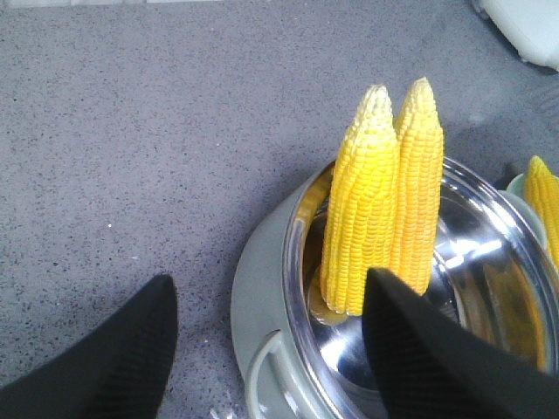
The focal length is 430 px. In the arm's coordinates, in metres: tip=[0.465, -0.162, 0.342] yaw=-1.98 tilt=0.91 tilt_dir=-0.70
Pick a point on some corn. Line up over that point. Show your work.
Corn: at (362, 205)
Where the gripper would land: (142, 375)
Error right in the picture ≈ 0.107 m
Error up in the picture ≈ 0.094 m
Picture right, in the arm's axes = (cos(yaw), sin(yaw)) = (cos(-1.98), sin(-1.98)) = (-0.398, -0.917)
Picture up, in the arm's axes = (-sin(yaw), cos(yaw)) = (0.917, -0.398)
Move = error right · picture right + error up · picture up = 0.107 · (-0.398, -0.917) + 0.094 · (0.917, -0.398) = (0.044, -0.136) m
New position = tip + move = (0.465, -0.162) + (0.044, -0.136) = (0.509, -0.298) m
Length of the move = √(0.044² + (-0.136)²) = 0.143 m
Lined up before the move (within 0.02 m)? 0.143 ≥ 0.02, so no
